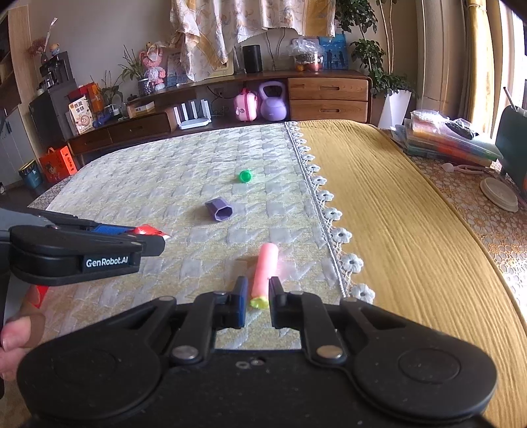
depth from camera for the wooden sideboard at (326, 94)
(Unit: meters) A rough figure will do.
Around 1.30 meters
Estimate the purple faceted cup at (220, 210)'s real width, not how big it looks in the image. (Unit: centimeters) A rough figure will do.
Around 2 centimeters
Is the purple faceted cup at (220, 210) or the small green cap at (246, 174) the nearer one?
The purple faceted cup
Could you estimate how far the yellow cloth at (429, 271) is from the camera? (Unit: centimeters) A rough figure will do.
Around 18 centimeters
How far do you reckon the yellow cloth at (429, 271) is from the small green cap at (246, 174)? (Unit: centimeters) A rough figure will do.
Around 25 centimeters
